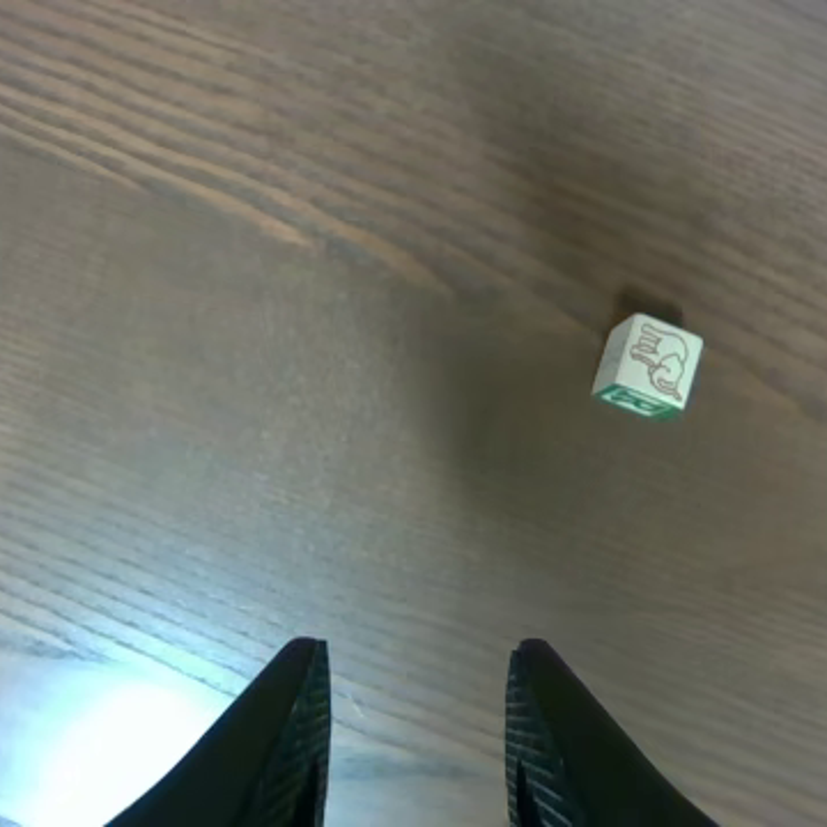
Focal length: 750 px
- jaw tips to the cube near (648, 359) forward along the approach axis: 7.9 inches
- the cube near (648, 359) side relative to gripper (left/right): right
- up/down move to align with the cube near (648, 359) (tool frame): down by 1.4 inches
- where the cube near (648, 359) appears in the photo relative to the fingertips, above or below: above
